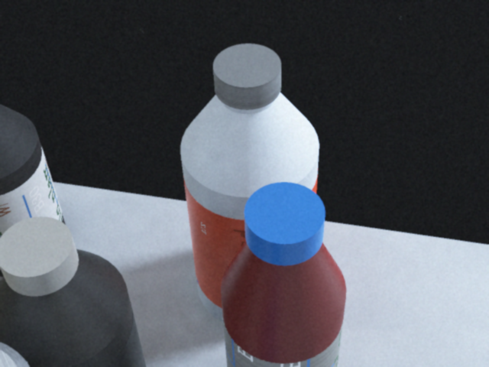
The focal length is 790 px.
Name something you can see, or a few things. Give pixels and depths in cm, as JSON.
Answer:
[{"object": "bottle", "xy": [283, 284], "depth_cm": 29.8}]

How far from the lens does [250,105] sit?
343 millimetres

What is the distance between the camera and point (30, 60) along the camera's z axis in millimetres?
940

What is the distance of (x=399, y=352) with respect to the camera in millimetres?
433

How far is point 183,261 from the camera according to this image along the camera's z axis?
47.9 cm

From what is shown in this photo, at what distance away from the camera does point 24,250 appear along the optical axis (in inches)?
12.13

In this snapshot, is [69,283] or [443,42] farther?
[443,42]

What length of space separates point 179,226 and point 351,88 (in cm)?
42.6

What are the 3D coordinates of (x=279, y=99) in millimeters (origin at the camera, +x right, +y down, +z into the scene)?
(16, -38, 358)

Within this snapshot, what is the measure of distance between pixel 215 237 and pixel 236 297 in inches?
3.12

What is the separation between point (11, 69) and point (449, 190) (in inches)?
21.80

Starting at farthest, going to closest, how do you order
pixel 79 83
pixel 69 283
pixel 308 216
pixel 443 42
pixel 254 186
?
pixel 79 83 > pixel 443 42 > pixel 254 186 > pixel 69 283 > pixel 308 216

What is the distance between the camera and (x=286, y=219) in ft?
0.947

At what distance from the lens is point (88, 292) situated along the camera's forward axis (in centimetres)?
32.3

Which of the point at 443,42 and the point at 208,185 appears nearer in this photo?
the point at 208,185

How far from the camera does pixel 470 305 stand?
0.452 meters

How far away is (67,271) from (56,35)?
644mm

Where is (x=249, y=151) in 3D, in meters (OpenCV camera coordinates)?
(0.002, -0.015, 0.354)
